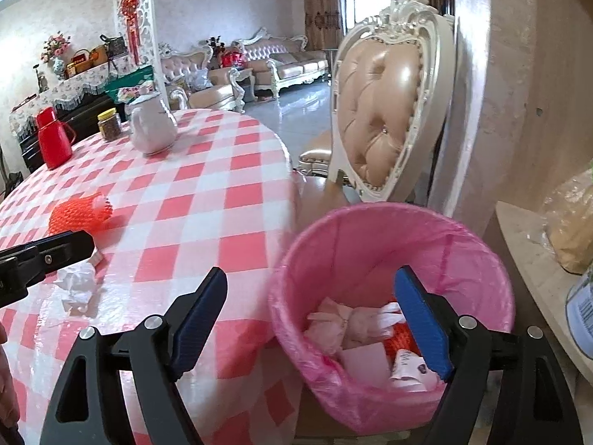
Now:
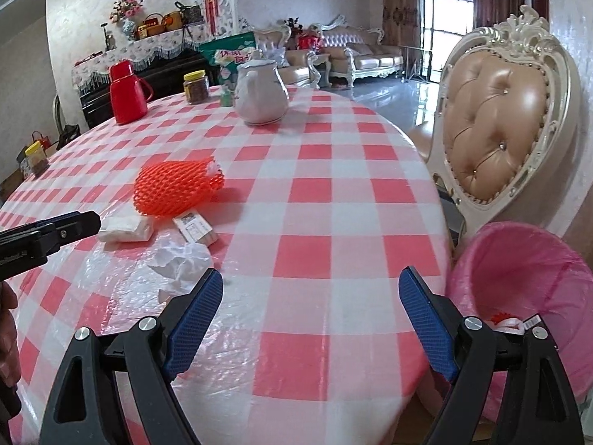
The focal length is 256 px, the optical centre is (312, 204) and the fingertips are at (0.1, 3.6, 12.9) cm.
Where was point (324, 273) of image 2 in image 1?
[168, 274]
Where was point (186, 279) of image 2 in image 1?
[75, 289]
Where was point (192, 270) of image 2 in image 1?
[79, 282]
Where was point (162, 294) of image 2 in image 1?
[65, 304]
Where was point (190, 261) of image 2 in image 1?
[77, 275]
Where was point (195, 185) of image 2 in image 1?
[85, 217]
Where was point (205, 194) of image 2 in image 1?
[94, 223]
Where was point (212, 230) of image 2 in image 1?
[98, 251]
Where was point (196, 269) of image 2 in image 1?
[82, 281]
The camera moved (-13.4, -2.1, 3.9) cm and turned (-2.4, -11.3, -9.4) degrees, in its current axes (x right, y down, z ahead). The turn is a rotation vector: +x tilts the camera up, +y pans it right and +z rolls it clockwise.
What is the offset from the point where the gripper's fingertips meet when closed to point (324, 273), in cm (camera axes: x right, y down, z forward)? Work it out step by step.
Match in image 1: (168, 274)
Lens distortion: too large to triangulate
Depth by eye ≈ 24.1 cm
Right of the camera = (x - centre x) · depth / focal length = (324 - 312) · 24.1 / 256 = 1.1 cm
Down from the camera = (y - centre y) · depth / focal length = (273 - 204) · 24.1 / 256 = 6.5 cm
From the fingertips = (right, down, depth) - fingertips = (1.1, 6.5, 24.1) - (0.1, 3.6, 12.9) = (1.0, 2.9, 11.2) cm
Would closing now pinch that exact spot? no
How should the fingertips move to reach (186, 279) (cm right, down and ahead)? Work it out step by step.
Match in image 1: (75, 289)
Lens distortion: too large to triangulate
Depth by eye ≈ 20.3 cm
Right of the camera ≈ -11.4 cm
Down from the camera ≈ 6.8 cm
From the fingertips = (right, down, depth) - fingertips = (-11.4, 6.8, 20.3) - (0.1, 3.6, 12.9) = (-11.5, 3.2, 7.4) cm
Would closing now pinch that exact spot? no
